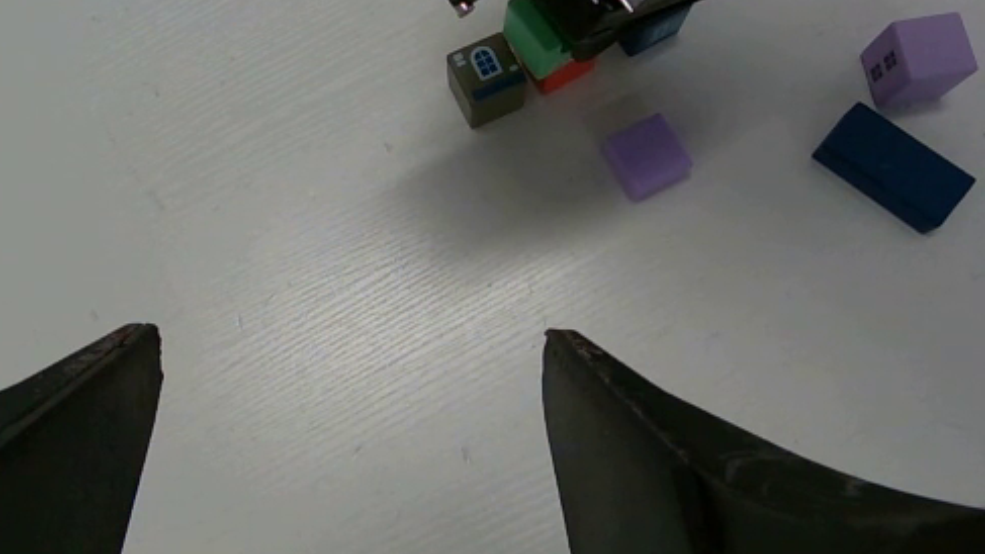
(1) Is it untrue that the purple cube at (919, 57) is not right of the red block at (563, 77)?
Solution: yes
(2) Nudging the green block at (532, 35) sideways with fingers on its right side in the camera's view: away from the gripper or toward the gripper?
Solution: toward the gripper
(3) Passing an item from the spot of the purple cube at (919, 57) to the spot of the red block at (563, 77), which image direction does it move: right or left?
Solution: left
